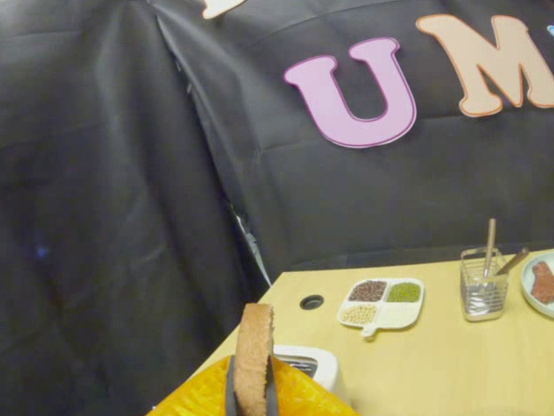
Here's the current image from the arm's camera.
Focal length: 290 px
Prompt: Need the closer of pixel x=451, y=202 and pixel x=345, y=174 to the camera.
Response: Of pixel x=451, y=202 and pixel x=345, y=174, the shallower in depth is pixel x=451, y=202.

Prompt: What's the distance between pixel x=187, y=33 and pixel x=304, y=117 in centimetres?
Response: Measured point to point, pixel x=187, y=33 and pixel x=304, y=117 are 56.0 cm apart.

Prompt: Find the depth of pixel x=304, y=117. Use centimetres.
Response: Seen from the camera, pixel x=304, y=117 lies at a depth of 82.0 cm.

